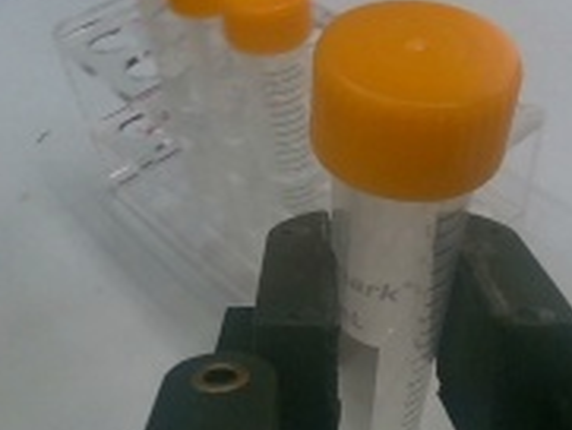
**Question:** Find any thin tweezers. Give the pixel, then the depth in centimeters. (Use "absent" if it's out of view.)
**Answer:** absent

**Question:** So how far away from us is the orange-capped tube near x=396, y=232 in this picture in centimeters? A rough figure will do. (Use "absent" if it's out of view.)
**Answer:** Approximately 7 centimetres

